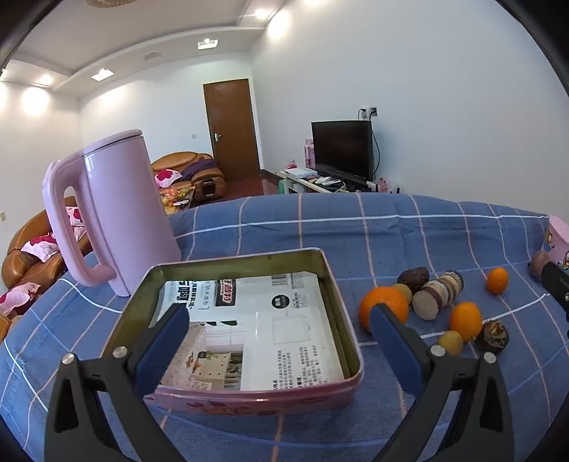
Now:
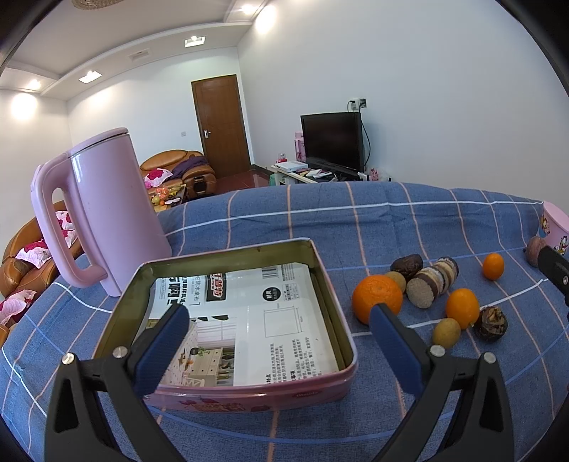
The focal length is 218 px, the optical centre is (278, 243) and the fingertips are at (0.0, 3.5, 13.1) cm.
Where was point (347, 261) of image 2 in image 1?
[356, 271]
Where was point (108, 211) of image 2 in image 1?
[120, 213]
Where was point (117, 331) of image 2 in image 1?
[125, 331]
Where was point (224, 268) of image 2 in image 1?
[235, 274]
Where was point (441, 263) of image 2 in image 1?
[447, 277]
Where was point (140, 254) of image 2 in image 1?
[150, 256]
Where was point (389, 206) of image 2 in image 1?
[399, 218]
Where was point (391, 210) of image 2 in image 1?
[400, 222]
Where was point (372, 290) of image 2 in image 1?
[379, 301]
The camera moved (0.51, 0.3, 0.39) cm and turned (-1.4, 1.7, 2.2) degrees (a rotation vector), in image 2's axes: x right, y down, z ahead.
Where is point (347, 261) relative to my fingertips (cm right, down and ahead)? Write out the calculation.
In image 1: (356, 271)
Lens distortion: small
Without the rotation = (356, 271) rotated by (1.4, -1.7, -2.2) degrees = (349, 262)
Disparity in x = 349 − 347 = 2 px, too small to triangulate
Estimated depth ≈ 25.3 cm
Right of the camera ≈ 8.4 cm
Down from the camera ≈ 2.1 cm
From the fingertips = (right, down, depth) − fingertips = (8.4, 2.1, 25.3) − (0.0, 3.5, 13.1) = (8.4, -1.4, 12.2) cm
Between the fingers? no
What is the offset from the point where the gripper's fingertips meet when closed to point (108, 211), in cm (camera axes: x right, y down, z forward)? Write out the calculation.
In image 1: (120, 213)
Lens distortion: too large to triangulate
Estimated depth ≈ 20.5 cm
Right of the camera ≈ -20.6 cm
Down from the camera ≈ -3.9 cm
From the fingertips = (right, down, depth) − fingertips = (-20.6, -3.9, 20.5) − (0.0, 3.5, 13.1) = (-20.6, -7.4, 7.4) cm
Between the fingers? no
